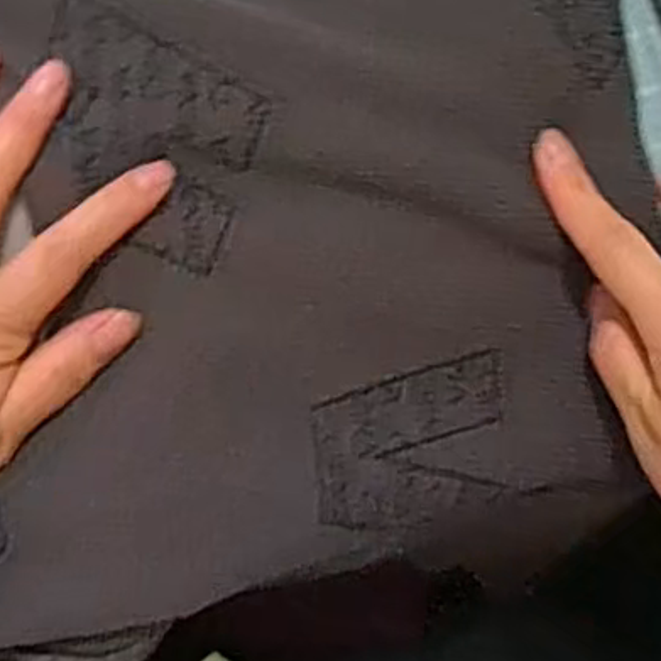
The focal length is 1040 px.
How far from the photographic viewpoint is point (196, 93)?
0.362m

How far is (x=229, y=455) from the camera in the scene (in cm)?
36.0

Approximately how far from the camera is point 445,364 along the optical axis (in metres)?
0.378

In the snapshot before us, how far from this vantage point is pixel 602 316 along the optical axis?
14.74 inches

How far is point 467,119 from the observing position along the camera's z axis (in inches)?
14.49

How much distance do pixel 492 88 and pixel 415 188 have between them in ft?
0.147

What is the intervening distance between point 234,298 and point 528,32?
140 millimetres

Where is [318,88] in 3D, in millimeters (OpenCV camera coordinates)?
(-4, -85, 361)

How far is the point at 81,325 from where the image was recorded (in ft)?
1.182

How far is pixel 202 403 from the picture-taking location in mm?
363

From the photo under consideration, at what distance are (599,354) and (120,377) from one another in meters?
0.169

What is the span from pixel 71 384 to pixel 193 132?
97mm

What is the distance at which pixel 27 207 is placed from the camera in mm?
360

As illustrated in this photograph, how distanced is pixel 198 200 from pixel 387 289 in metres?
0.075

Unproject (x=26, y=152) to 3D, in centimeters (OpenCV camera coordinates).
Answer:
(-10.4, -6.1, 35.4)

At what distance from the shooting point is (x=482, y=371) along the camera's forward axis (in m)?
0.383

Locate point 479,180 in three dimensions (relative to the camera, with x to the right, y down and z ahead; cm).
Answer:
(5.4, -5.5, 37.3)

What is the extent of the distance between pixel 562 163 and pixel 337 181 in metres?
0.082
